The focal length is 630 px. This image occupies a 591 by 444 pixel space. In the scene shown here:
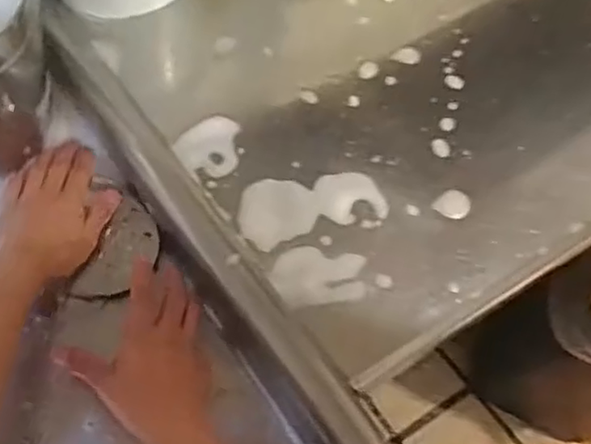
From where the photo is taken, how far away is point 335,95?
646 millimetres

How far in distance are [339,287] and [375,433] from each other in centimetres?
11.8

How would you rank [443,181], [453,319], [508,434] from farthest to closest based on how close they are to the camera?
1. [508,434]
2. [443,181]
3. [453,319]

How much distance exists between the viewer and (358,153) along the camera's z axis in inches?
24.31

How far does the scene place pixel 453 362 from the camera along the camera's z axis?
1430mm

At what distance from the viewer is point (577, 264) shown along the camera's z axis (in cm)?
103.8

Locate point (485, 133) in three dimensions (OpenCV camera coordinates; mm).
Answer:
(168, -82, 653)

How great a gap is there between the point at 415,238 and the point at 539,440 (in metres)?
0.943

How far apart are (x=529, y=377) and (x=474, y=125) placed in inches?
32.31

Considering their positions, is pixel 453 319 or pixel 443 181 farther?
pixel 443 181

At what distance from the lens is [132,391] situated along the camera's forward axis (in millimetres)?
473

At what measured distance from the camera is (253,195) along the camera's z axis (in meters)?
0.579

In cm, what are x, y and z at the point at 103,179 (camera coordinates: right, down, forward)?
(-18.4, -4.2, 57.6)

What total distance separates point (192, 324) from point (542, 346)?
942mm

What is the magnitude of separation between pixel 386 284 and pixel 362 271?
0.072 feet

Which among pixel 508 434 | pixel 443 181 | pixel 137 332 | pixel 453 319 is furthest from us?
pixel 508 434

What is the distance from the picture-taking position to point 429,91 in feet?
2.184

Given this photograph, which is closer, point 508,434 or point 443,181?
point 443,181

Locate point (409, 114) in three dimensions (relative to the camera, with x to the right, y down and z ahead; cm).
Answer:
(10.1, -10.3, 64.8)

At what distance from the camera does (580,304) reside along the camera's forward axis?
1.031 metres

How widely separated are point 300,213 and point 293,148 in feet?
0.227

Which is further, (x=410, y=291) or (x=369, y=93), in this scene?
(x=369, y=93)

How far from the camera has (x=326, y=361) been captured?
0.517m
